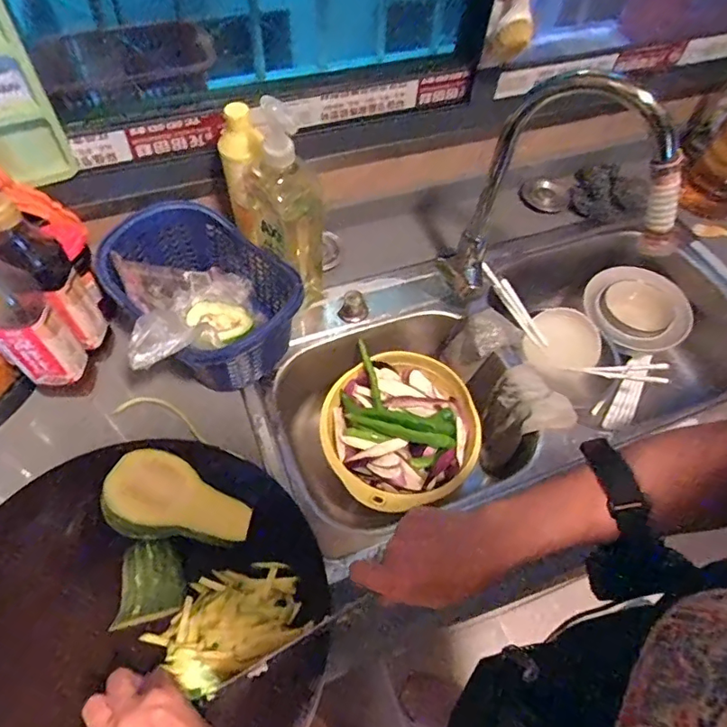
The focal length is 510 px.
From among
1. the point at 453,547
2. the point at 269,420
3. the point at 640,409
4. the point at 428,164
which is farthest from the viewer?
the point at 640,409

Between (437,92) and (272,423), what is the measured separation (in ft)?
1.671

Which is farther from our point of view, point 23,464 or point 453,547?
point 23,464

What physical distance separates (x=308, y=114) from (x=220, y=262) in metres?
0.236

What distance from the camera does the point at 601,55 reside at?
73.7cm

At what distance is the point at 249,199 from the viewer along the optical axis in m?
0.631

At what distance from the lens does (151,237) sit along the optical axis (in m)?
0.709

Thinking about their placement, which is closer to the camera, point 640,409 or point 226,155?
point 226,155

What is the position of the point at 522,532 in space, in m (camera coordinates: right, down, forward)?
(0.122, 0.129, 0.393)

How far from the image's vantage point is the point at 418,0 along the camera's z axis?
748 millimetres

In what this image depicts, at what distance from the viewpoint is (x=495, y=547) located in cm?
39.2

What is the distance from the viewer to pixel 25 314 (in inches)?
21.03

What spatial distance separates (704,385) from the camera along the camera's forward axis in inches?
33.04

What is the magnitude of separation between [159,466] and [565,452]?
19.39 inches

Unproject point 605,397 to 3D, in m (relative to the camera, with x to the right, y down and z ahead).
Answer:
(0.381, 0.053, 0.810)

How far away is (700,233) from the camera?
0.853m

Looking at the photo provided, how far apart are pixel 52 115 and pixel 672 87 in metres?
0.957

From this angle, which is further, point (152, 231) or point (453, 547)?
point (152, 231)

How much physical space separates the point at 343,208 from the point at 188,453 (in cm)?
43.9

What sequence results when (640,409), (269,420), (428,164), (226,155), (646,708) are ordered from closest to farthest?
(646,708) < (226,155) < (269,420) < (428,164) < (640,409)

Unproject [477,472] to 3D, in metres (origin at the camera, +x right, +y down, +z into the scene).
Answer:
(0.178, 0.170, 0.804)

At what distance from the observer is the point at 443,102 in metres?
0.732

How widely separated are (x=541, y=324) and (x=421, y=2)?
1.671 ft
